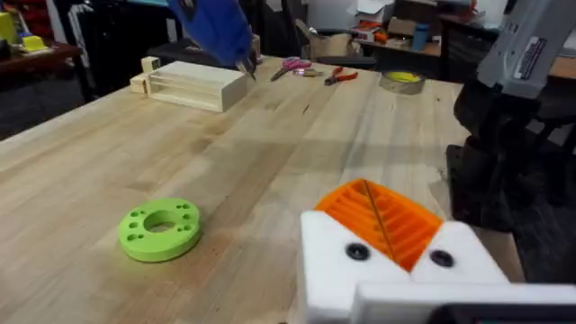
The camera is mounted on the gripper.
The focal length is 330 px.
From the image, estimate how long the pale wooden box at (209, 88) really is. Use cm. Tell me briefly.
It comes to about 21 cm.
Tell me how far into the scene the dark screw at (356, 250) sits, measured from the camera. Use cm. Tell me briefly.
12 cm.
